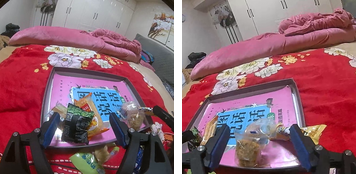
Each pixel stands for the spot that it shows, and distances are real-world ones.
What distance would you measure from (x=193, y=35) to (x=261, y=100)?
2855mm

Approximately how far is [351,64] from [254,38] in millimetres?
737

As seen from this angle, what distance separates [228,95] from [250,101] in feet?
0.292

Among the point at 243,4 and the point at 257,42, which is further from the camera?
the point at 243,4

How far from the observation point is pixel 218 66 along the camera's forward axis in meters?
0.650

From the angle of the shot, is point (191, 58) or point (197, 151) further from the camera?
point (191, 58)

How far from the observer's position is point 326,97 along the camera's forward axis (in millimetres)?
227

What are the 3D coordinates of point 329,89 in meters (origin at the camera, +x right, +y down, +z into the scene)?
(0.154, 0.002, 0.245)

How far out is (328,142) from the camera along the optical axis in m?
0.148

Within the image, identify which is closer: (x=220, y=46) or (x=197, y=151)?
(x=197, y=151)

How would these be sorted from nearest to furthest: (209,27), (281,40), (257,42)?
(281,40) → (257,42) → (209,27)

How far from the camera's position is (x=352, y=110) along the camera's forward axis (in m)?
0.174

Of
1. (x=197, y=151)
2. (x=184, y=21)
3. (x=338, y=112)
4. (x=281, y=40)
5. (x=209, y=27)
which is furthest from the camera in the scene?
(x=209, y=27)

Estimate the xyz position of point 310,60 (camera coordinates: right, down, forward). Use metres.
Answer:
(0.164, -0.107, 0.402)

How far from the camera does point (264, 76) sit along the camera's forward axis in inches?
15.12

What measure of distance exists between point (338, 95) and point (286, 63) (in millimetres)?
269

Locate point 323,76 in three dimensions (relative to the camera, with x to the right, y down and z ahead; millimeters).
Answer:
(159, -32, 293)

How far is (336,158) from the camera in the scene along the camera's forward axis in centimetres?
6.0

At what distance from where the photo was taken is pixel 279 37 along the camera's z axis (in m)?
0.650

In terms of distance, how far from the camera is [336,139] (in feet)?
0.487

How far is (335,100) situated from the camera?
209 millimetres

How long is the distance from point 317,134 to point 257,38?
2.906 ft

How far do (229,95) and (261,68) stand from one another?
19.4 centimetres
